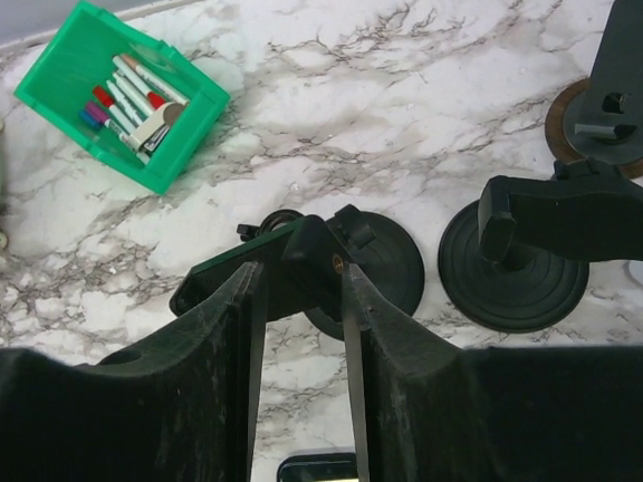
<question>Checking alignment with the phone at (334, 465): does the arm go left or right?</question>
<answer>Right.</answer>
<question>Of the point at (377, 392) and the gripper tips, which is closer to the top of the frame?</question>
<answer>The gripper tips.</answer>
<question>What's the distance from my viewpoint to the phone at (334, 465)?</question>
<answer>34.2 cm.</answer>
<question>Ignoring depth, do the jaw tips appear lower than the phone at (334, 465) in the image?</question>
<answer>No.</answer>
